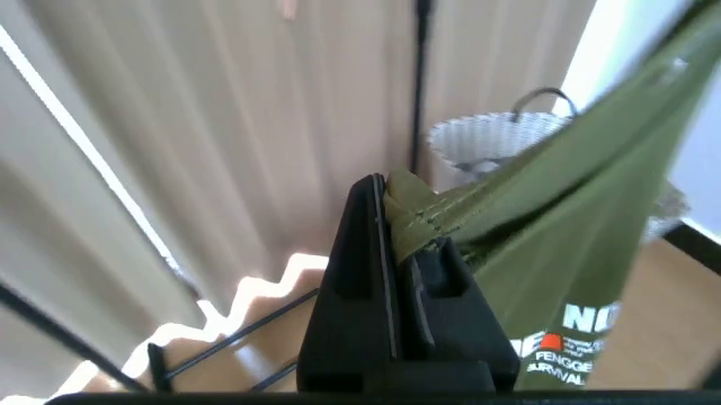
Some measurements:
- distant one of the point at <68, 173>, the point at <367, 141>: the point at <367, 141>
- measured distance the point at <223, 95> to the point at <68, 173>: 29.4 centimetres
- depth at the point at <223, 95>: 68.8 centimetres
